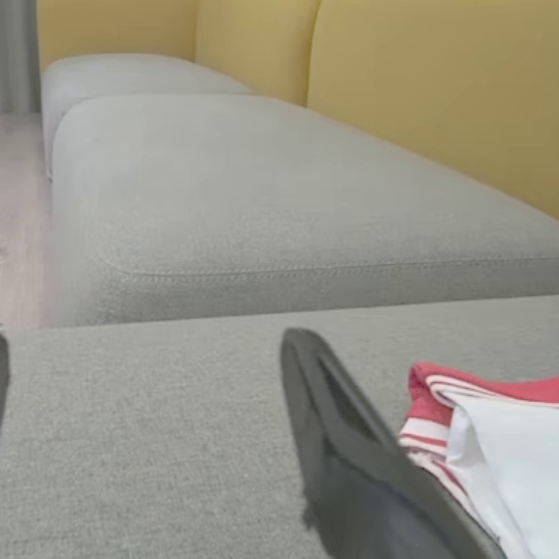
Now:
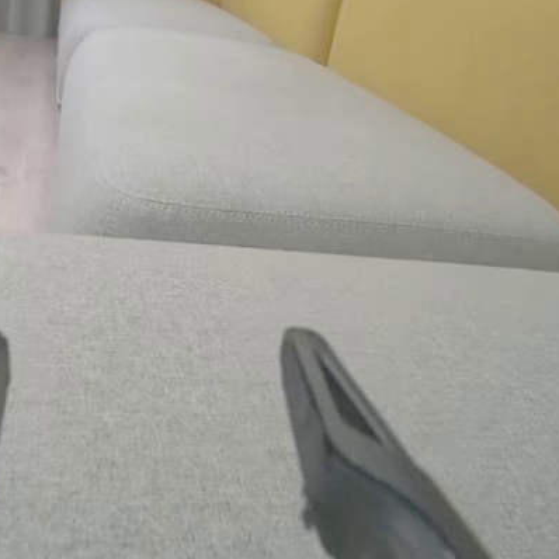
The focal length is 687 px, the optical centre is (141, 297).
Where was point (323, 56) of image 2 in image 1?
[303, 98]
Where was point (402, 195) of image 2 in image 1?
[402, 233]
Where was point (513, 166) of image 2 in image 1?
[508, 182]
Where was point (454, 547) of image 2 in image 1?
on the gripper
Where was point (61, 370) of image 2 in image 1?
[73, 493]
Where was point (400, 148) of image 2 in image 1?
[392, 183]
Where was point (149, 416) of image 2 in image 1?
[171, 536]
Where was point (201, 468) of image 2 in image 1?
out of view
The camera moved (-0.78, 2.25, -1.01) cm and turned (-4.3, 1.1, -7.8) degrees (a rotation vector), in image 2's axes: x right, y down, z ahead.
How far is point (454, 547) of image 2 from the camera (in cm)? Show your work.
Same point in image 1: it moves with the camera, so can't triangulate
Depth by eye ≈ 6.7 cm
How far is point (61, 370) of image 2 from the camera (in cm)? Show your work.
Same point in image 1: (73, 493)
Lens distortion: small
Corrected for the turn = (73, 493) rotated by (4.3, -1.1, 7.8) degrees = (39, 427)
Parallax in y = 427 − 370 = 57 px
Pixels from centre = 427 − 297 = 130 px
Depth = (focal length × move down − pixels from centre × move ahead) ÷ parallax = (687 × 2.25 − 130 × (-1.01)) ÷ 57 = (1545.75 − (-131.3)) ÷ 57 = 1677.05 ÷ 57 = 29.4 cm
